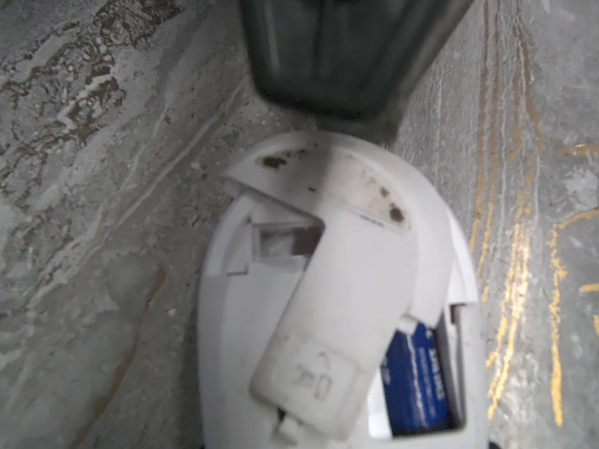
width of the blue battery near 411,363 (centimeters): 1.2
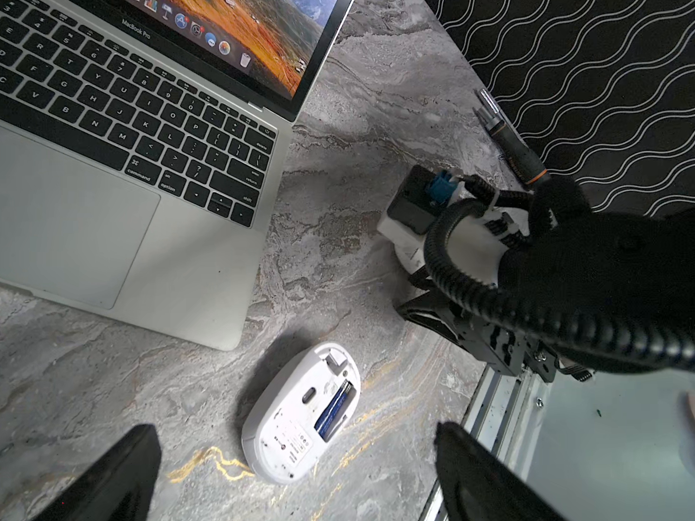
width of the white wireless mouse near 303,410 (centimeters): 6.0
